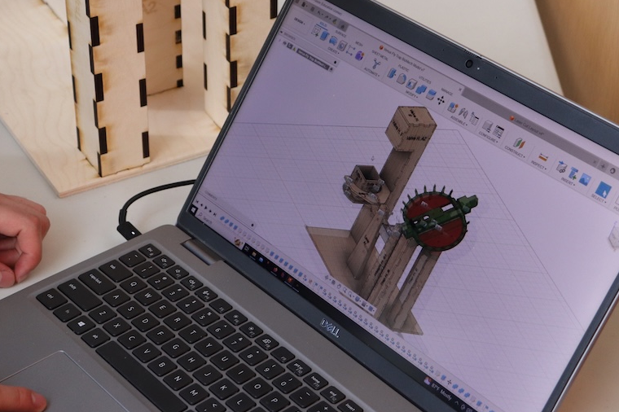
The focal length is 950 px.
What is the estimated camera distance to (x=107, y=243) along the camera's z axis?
2.47 ft

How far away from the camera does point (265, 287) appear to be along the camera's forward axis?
2.24 feet

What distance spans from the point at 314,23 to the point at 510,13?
1.43 ft

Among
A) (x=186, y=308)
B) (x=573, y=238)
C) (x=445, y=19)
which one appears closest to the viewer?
(x=573, y=238)

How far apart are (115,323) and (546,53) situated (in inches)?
21.8

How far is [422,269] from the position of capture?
0.61 meters

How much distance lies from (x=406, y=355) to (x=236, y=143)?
0.68 ft

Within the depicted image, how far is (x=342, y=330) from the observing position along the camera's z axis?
64cm

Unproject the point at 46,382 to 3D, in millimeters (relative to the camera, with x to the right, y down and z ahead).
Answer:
(-169, 113, 612)

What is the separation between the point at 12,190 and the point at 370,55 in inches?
13.4

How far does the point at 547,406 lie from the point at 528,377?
0.07ft

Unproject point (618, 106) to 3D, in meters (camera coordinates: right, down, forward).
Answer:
(0.27, -0.09, 0.83)

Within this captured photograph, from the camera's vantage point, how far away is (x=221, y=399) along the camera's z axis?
0.60m

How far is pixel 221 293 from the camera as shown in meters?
0.68

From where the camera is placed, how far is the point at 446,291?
60 cm

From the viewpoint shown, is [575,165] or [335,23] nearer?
[575,165]

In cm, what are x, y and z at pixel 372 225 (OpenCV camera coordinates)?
(4, 1, 64)

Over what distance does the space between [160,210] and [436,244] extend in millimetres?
270

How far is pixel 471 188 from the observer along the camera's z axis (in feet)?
1.96

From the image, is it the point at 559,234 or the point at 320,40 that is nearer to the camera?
the point at 559,234

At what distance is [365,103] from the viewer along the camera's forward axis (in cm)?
65

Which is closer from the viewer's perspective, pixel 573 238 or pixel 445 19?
pixel 573 238

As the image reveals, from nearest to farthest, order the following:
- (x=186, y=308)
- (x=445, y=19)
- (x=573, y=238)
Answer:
(x=573, y=238)
(x=186, y=308)
(x=445, y=19)
